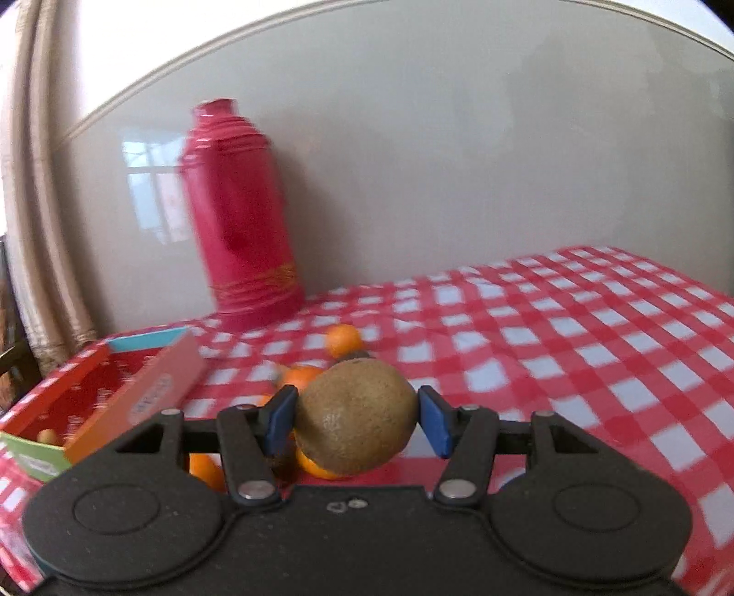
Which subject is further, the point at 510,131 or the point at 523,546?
the point at 510,131

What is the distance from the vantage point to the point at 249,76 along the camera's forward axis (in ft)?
1.637

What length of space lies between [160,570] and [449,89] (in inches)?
25.23

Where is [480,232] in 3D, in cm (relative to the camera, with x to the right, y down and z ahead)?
(21.3, -13.7, 56.1)

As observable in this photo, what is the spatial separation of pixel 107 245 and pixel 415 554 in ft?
2.842

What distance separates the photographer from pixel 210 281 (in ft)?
1.621

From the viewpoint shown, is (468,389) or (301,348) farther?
(301,348)

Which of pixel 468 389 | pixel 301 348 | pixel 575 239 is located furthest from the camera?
pixel 575 239

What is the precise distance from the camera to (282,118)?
52.5 centimetres

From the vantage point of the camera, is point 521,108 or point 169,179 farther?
point 169,179

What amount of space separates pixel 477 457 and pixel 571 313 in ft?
1.095

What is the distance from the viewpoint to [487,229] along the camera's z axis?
55.8cm

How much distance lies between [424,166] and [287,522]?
57.3 centimetres

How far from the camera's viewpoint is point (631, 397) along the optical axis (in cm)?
18.3

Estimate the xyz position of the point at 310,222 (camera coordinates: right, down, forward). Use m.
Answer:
(-0.086, -0.156, 0.584)

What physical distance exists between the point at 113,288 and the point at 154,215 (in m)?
0.229

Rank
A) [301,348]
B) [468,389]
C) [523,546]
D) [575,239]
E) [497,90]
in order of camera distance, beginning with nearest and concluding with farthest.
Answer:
[523,546] < [468,389] < [301,348] < [497,90] < [575,239]

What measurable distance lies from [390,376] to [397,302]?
0.352m

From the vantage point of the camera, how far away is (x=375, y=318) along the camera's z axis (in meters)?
0.428

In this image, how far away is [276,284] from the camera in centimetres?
49.1

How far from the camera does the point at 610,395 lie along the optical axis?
0.636 feet

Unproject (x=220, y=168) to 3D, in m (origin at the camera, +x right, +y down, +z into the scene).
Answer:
(-0.183, -0.190, 0.398)

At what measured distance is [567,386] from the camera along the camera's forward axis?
8.77 inches
